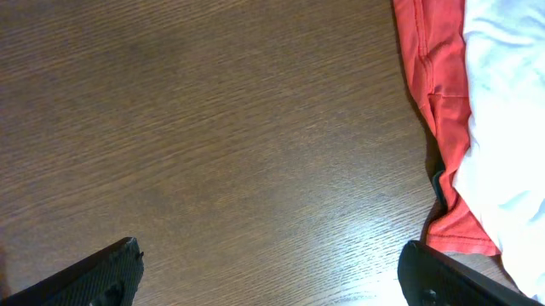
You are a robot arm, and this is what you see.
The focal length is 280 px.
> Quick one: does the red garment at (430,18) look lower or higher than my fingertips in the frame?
Higher
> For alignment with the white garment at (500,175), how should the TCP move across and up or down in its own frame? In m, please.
Right: 0.194 metres / down: 0.043 metres
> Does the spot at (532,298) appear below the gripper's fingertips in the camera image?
Yes
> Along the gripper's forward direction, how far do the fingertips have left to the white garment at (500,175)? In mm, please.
132 millimetres
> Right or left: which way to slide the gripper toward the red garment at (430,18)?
Right
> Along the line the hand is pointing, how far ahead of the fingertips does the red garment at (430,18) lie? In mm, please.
178 millimetres
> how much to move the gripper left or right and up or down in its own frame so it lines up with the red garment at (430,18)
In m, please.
Right: 0.130 metres / up: 0.078 metres
